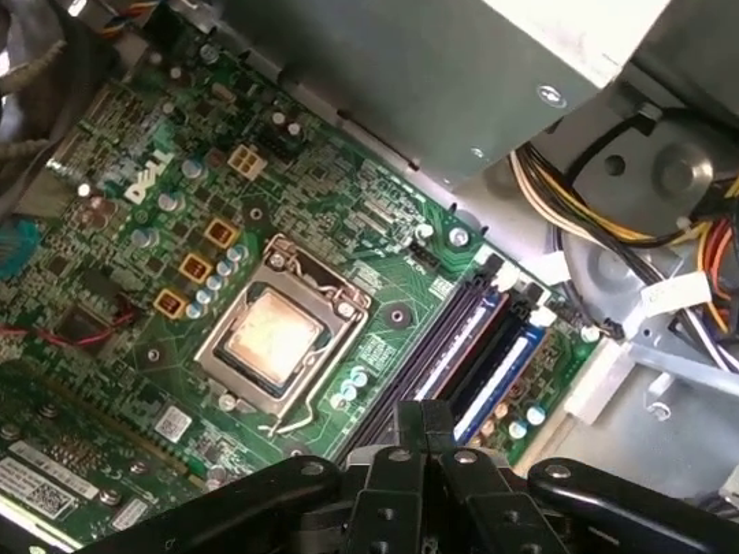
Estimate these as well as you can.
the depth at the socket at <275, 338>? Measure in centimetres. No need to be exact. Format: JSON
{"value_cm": 23}
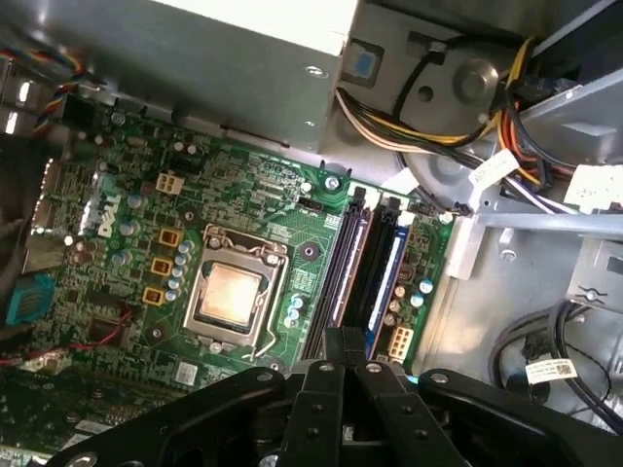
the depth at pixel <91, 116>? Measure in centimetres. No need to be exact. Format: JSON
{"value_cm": 22}
